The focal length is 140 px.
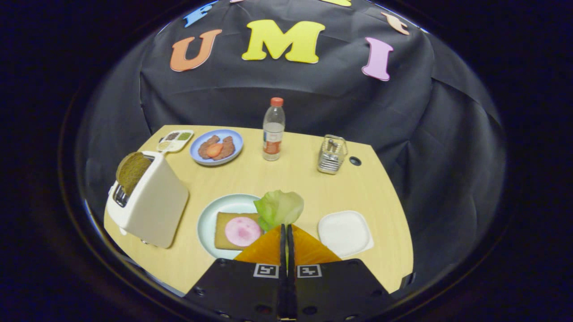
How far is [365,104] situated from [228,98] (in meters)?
0.711

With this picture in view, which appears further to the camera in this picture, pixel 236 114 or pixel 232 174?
pixel 236 114

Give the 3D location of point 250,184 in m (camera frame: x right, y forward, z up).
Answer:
(-0.116, 0.402, -0.068)

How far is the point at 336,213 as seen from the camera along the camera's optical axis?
0.348 metres

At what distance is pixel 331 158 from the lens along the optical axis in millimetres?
454

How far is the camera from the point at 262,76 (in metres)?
0.546

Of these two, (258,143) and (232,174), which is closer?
(232,174)

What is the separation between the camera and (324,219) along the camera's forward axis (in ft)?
1.084

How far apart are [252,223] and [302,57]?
28.85 inches

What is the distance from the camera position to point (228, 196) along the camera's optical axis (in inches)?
12.82

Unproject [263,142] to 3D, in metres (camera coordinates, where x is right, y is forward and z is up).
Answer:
(-0.084, 0.442, 0.075)

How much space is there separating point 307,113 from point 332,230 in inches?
24.20

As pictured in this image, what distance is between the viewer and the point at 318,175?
466 mm

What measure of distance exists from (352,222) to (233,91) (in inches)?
30.69

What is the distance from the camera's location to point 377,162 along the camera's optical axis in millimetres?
559

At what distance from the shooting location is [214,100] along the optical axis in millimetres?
600

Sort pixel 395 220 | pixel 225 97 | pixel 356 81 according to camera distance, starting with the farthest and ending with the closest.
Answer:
pixel 225 97, pixel 356 81, pixel 395 220

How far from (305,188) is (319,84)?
1.778 ft

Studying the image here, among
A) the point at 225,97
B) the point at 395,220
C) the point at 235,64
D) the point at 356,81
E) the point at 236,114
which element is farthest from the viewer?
the point at 236,114

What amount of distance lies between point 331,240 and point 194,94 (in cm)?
91.1

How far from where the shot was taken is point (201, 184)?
36.1cm

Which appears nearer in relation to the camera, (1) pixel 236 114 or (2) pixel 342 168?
(2) pixel 342 168

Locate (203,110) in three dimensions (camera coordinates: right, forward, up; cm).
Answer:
(-47.1, 62.6, 33.1)
